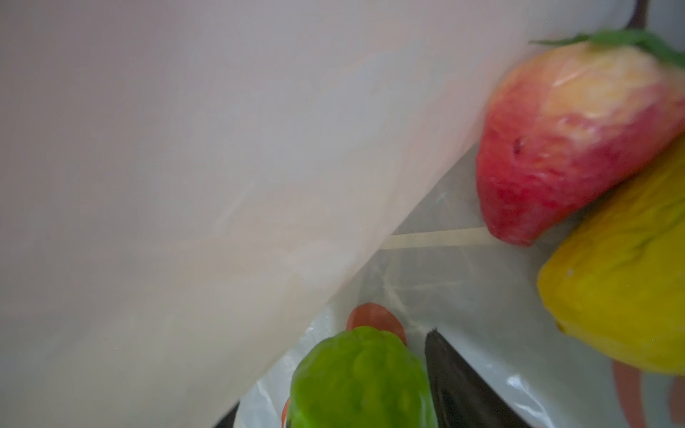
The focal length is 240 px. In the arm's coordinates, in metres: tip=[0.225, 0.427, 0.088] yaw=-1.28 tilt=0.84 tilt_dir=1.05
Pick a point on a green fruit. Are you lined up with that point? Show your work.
Green fruit: pixel (360, 379)
Where the gripper would land if lowered vertically: (399, 303)
Offset right in the image: about 0.005 m (as if seen from straight overhead; perspective puts the point's pixel left of the landing spot)
Offset up in the image: about -0.016 m
Image right, in the arm's axes = (cos(yaw), sin(yaw)) = (cos(-1.28), sin(-1.28)) = (0.287, -0.958)
Image up, in the arm's axes = (-sin(yaw), cos(yaw)) = (0.958, 0.287)
Move = offset right * image right + offset up * image up = 0.005 * (0.287, -0.958) + (-0.016) * (0.958, 0.287) = (-0.014, -0.009) m
New position = tip + move = (0.225, 0.427) + (-0.014, -0.009) = (0.211, 0.418) m
Length of the move = sqrt((-0.014)^2 + (-0.009)^2) = 0.017 m
Lined up (within 0.02 m)? 0.017 < 0.02, so yes
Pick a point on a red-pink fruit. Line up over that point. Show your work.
Red-pink fruit: pixel (586, 112)
Where the gripper would land if lowered vertically: (399, 303)
Offset right in the image: about 0.079 m
Offset up in the image: about 0.071 m
Image right, in the arm's axes = (cos(yaw), sin(yaw)) = (cos(-1.28), sin(-1.28)) = (0.287, -0.958)
Image up, in the arm's axes = (-sin(yaw), cos(yaw)) = (0.958, 0.287)
Move = offset right * image right + offset up * image up = 0.079 * (0.287, -0.958) + 0.071 * (0.958, 0.287) = (0.091, -0.055) m
New position = tip + move = (0.225, 0.427) + (0.091, -0.055) = (0.316, 0.372) m
Length of the move = sqrt(0.091^2 + (-0.055)^2) = 0.106 m
Lined up to begin with (within 0.02 m)? 0.106 >= 0.02, so no
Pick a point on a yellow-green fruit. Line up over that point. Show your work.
Yellow-green fruit: pixel (612, 277)
Where the gripper would land if lowered vertically: (399, 303)
Offset right in the image: about 0.083 m
Offset up in the image: about 0.027 m
Image right, in the arm's axes = (cos(yaw), sin(yaw)) = (cos(-1.28), sin(-1.28)) = (0.287, -0.958)
Image up, in the arm's axes = (-sin(yaw), cos(yaw)) = (0.958, 0.287)
Move = offset right * image right + offset up * image up = 0.083 * (0.287, -0.958) + 0.027 * (0.958, 0.287) = (0.050, -0.072) m
New position = tip + move = (0.225, 0.427) + (0.050, -0.072) = (0.275, 0.355) m
Length of the move = sqrt(0.050^2 + (-0.072)^2) = 0.088 m
Lined up to begin with (within 0.02 m)? 0.088 >= 0.02, so no
